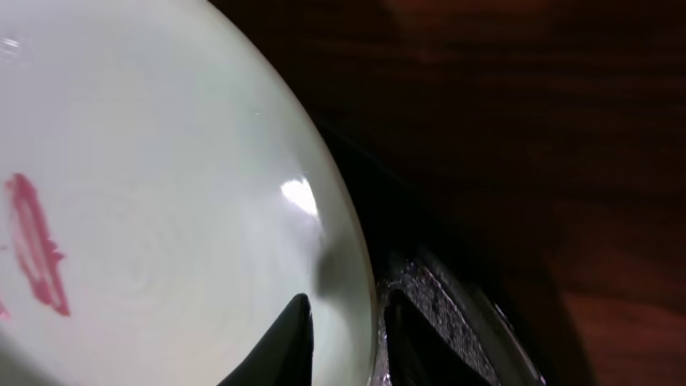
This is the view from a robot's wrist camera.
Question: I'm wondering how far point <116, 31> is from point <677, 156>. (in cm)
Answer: 16.3 centimeters.

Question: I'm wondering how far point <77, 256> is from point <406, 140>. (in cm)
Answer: 12.4 centimeters.

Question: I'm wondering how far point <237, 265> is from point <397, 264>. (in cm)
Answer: 5.2 centimeters.

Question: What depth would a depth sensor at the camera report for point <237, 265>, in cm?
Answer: 11.5 centimeters.

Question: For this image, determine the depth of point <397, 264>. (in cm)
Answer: 11.4 centimeters.

